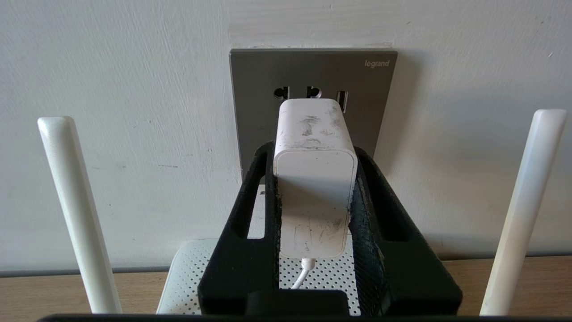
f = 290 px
1. Which is farther out, the spot at (x=21, y=213) or the spot at (x=40, y=281)?
the spot at (x=40, y=281)
2. What's the camera depth reading for the spot at (x=495, y=194)?
about 24.2cm
3. Quick one: the spot at (x=85, y=124) nearer the lens than the spot at (x=397, y=30)?
no
4. Estimate the distance between the camera and the spot at (x=475, y=174).
about 22.7cm
5. i need the depth for the spot at (x=305, y=145)
about 10.3cm
